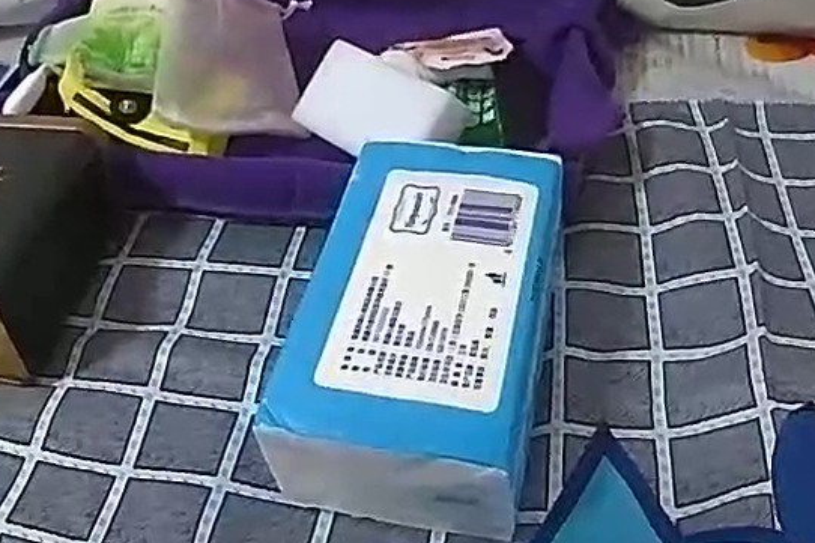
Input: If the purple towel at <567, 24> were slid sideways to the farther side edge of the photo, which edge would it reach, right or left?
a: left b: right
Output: a
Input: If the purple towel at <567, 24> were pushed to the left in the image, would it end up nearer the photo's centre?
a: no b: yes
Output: b
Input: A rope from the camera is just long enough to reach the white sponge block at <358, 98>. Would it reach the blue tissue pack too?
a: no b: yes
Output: b
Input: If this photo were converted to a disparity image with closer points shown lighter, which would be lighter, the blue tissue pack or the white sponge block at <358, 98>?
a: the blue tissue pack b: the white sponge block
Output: a
